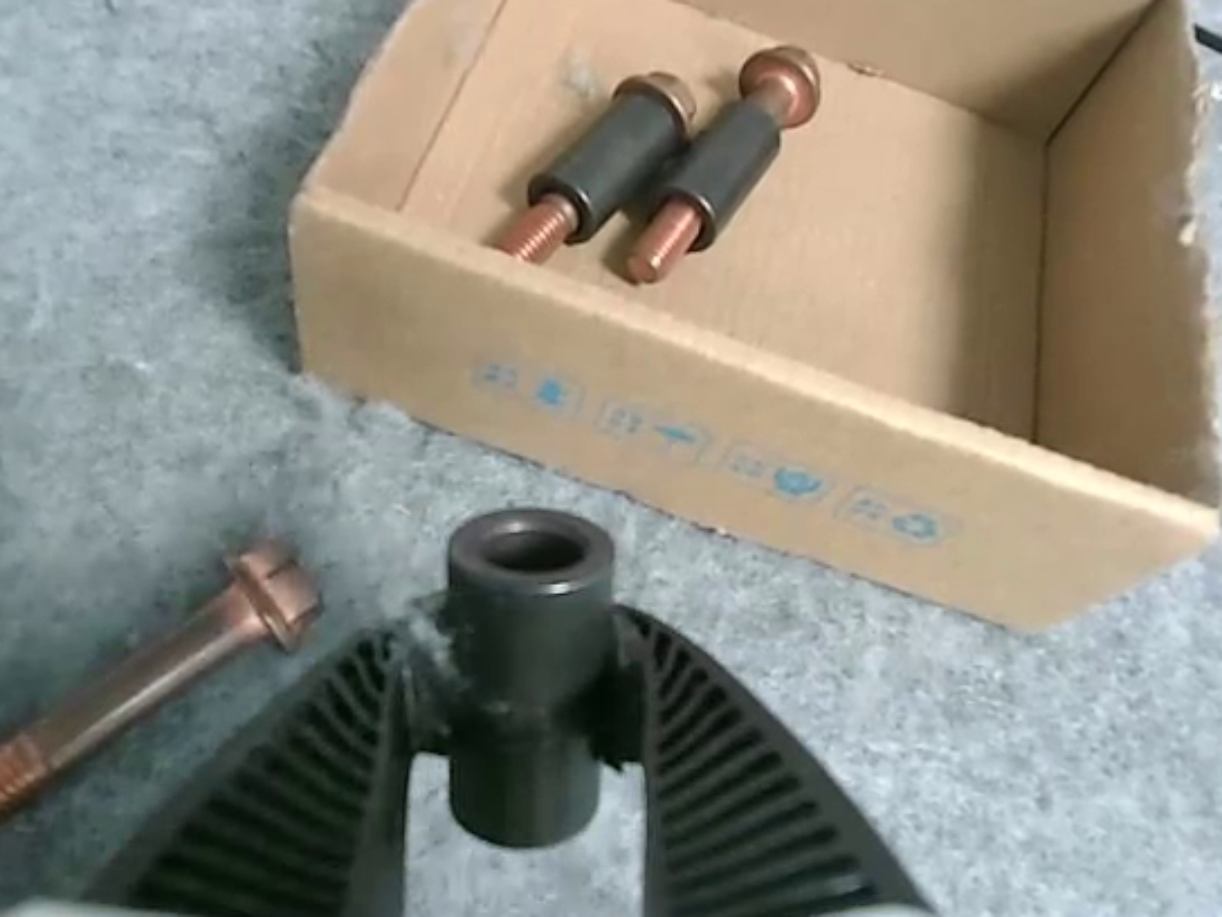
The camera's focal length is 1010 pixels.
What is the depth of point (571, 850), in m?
0.163
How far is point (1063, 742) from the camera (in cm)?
19.0
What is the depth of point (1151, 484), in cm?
17.9
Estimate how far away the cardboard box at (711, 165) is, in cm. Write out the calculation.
True size ≈ 15.5 cm
Edge pixels: (376, 52), (1210, 335)
Apparent size = √((1210 - 376)² + (335 - 52)²) = 881 px
Depth = focal length · true size / apparent size = 1010 · 15.5 / 881 = 17.8 cm
